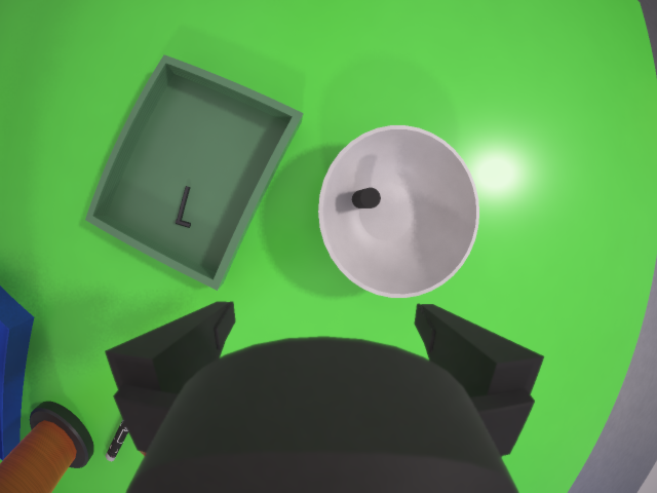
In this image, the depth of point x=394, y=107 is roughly 27.4 centimeters.
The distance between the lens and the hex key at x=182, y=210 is 25.2 centimeters.
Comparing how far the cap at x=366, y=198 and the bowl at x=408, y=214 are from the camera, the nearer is the cap.
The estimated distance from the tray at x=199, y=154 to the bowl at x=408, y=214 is 18.7 centimeters.
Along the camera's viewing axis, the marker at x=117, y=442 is 25.8 centimeters out.
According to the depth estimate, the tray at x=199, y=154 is 25.3 centimeters from the camera.
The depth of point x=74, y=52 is 22.2 centimeters.
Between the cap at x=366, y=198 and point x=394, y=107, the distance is 10.1 centimeters.
